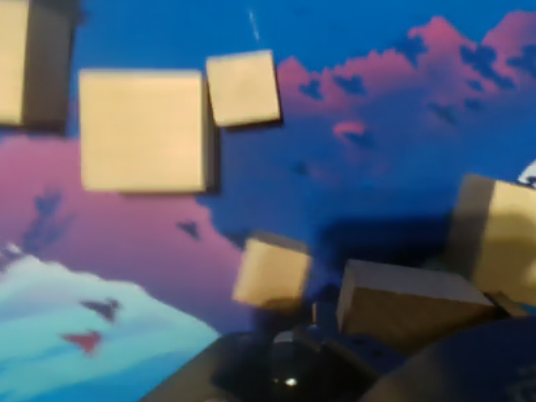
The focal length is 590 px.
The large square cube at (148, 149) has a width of 0.055 m.
